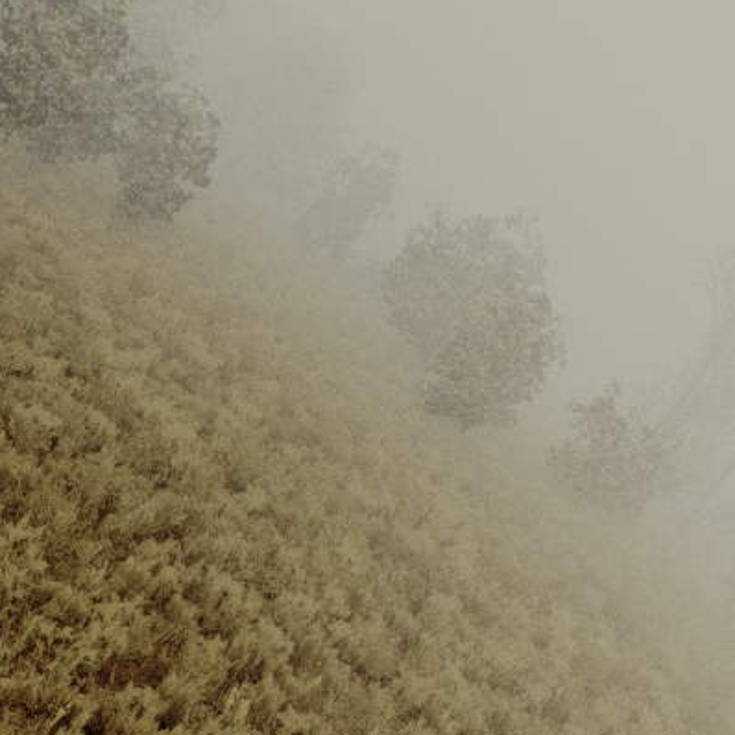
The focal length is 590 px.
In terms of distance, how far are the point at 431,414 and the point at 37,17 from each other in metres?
13.7

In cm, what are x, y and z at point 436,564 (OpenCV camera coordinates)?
(103, 296, 907)

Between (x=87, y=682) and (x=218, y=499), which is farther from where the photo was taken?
(x=218, y=499)

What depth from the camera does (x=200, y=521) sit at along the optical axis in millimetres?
7382

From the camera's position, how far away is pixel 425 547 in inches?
391

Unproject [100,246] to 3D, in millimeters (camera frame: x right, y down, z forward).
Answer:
(-6330, -2875, 13710)

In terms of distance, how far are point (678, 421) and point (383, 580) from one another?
1720 cm

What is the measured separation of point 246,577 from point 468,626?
404 centimetres

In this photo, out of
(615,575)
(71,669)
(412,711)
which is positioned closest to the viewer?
(71,669)

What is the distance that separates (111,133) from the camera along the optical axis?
16.7 m

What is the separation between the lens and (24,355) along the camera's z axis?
7.52 m

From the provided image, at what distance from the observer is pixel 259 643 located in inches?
235

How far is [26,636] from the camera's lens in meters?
4.68

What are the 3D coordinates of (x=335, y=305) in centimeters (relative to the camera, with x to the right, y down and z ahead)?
(-137, -259, 2438)

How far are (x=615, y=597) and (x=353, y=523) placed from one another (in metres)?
7.65

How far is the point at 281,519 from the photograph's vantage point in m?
8.04

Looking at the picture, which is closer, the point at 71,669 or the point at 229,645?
the point at 71,669

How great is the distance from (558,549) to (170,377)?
999 cm

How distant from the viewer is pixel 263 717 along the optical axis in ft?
18.3

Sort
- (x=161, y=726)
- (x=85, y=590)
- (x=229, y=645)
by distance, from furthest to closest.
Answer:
(x=229, y=645)
(x=85, y=590)
(x=161, y=726)

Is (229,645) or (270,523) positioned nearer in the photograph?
(229,645)

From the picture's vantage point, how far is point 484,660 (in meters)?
7.90

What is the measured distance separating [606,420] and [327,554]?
1357 centimetres
